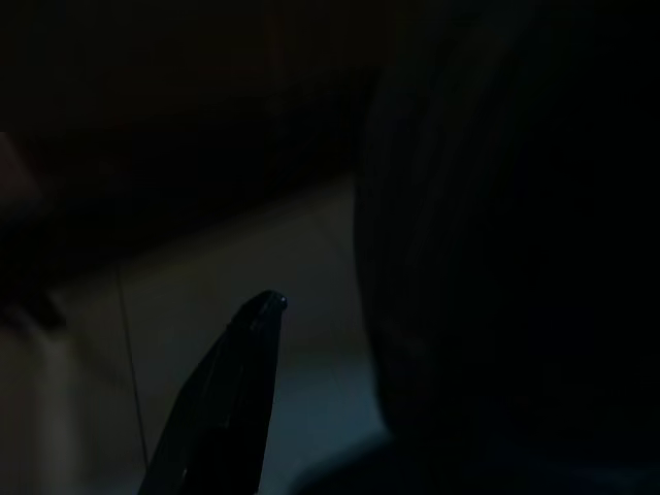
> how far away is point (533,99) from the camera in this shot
Looks like 7.0 cm.
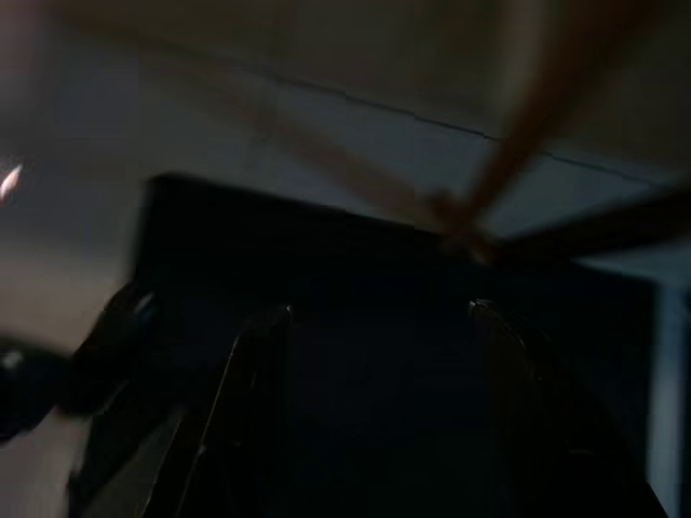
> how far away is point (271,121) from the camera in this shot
Looks like 73.6 cm.
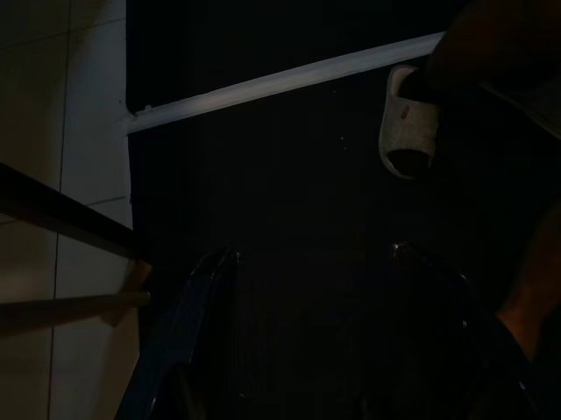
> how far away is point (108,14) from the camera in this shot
Looks like 107.2 cm.
